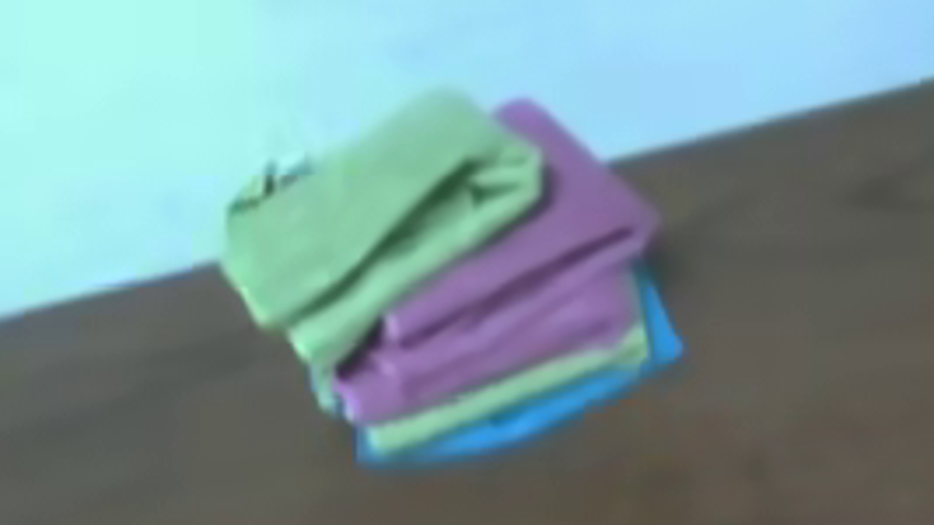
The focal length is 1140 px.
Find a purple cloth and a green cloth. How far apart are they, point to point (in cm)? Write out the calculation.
Purple cloth: at (526, 302), depth ~ 53.6 cm
Green cloth: at (355, 229), depth ~ 51.4 cm
Difference across the image ~ 8.3 cm
Depth difference = 53.6 - 51.4 = 2.2 cm
Total distance = sqrt(difference across the image**2 + depth difference**2) = sqrt(8.3**2 + 2.2**2) = 8.6 cm
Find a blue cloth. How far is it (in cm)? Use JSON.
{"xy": [508, 428], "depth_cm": 57.0}
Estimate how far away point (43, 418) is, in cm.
67.4
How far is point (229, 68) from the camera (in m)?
0.70
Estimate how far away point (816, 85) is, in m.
0.74
